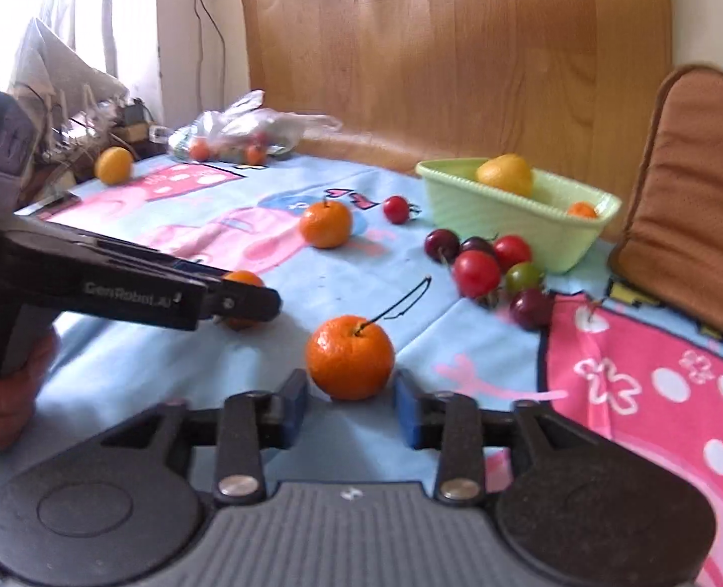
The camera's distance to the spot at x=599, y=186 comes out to 36.9 cm.
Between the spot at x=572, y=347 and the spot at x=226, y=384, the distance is 18.9 cm.
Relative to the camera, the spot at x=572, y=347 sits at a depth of 19.0 cm.
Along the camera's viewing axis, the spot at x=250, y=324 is 20.7 cm out.
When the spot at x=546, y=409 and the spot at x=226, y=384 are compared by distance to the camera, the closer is the spot at x=546, y=409.
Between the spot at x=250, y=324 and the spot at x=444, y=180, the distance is 18.6 cm.
